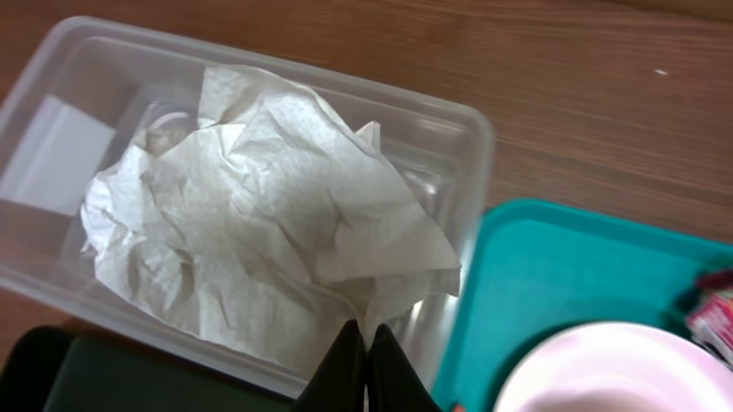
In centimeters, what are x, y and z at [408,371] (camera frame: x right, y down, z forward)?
(0.7, 3.0, 6.7)

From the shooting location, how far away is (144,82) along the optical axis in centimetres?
32.6

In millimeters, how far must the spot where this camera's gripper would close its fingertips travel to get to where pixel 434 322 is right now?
122

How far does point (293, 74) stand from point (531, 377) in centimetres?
26.5

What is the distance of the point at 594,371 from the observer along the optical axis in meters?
0.266

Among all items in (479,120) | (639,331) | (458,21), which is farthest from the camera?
(458,21)

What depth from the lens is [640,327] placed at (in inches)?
10.07

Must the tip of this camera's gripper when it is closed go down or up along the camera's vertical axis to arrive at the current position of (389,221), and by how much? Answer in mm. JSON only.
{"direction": "up", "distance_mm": 29}

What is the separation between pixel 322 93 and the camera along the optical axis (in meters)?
0.244

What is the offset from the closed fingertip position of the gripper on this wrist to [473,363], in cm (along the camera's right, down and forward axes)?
(8.1, 8.5, 18.6)

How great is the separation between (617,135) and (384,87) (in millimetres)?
221

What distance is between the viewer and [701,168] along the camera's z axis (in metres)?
0.303

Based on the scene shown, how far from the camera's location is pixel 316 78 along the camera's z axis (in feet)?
0.778

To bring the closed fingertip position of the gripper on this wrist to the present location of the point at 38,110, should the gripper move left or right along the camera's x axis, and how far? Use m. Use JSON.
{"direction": "left", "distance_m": 0.235}

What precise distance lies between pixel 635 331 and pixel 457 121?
194 mm

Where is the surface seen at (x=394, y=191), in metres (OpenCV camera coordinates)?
(0.009, -0.005, 0.121)

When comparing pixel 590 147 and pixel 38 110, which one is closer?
pixel 38 110

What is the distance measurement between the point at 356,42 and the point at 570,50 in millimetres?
197

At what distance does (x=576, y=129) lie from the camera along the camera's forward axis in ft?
1.047

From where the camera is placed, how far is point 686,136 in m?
0.309

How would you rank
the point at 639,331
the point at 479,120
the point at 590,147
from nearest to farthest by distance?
the point at 479,120 → the point at 639,331 → the point at 590,147

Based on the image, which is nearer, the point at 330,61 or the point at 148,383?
the point at 148,383

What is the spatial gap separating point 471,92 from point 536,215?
0.125 metres

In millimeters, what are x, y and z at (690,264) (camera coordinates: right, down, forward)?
(247, 44, 282)

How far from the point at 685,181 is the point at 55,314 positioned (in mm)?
544

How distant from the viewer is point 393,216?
0.121m
